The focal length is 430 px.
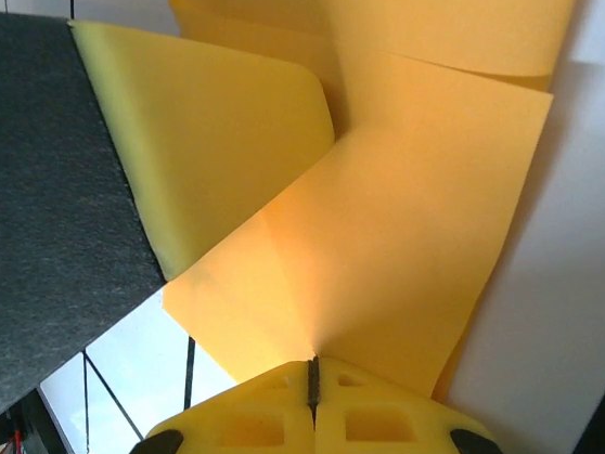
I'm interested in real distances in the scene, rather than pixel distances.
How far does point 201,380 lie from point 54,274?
91mm

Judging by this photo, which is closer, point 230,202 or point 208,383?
point 230,202

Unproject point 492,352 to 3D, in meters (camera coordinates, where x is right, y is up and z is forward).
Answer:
(0.030, -0.020, 0.067)

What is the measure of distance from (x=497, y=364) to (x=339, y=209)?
38 mm

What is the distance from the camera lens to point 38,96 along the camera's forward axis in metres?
0.053

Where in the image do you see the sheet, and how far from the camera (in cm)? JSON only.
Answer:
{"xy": [403, 211], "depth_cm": 7.4}

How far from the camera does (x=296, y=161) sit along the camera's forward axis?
0.231 ft

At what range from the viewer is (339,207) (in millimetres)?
84

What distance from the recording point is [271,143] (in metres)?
0.067

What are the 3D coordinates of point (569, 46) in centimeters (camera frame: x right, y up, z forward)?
(3.4, 2.3, 5.4)

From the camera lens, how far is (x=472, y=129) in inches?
2.50

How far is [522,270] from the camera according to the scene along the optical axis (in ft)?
0.204

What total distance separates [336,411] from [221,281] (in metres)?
0.059

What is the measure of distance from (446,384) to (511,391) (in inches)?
0.44

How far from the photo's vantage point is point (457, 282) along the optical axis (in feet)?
0.228

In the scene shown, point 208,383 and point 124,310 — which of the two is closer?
point 124,310

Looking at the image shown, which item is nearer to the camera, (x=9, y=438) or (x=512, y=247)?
(x=512, y=247)

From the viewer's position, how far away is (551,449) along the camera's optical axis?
0.063 m
